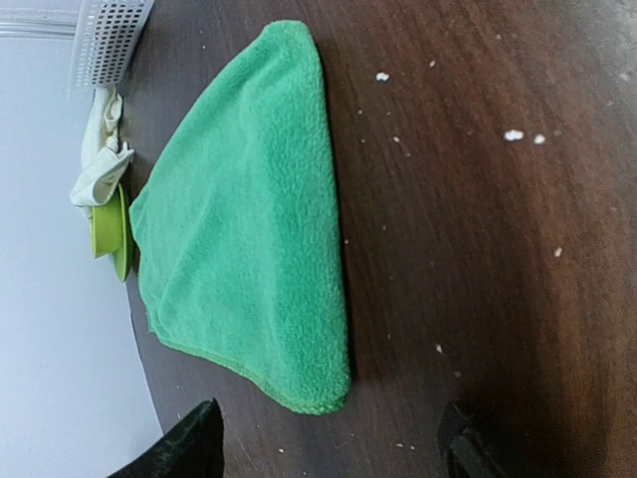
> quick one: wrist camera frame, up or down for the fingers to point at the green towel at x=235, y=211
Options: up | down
up
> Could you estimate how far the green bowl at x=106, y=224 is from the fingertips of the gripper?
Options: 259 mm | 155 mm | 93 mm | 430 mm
430 mm
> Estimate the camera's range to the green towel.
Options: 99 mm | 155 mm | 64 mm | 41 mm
155 mm
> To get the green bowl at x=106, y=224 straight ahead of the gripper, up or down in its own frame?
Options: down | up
down
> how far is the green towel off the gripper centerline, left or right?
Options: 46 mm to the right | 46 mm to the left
46 mm to the left
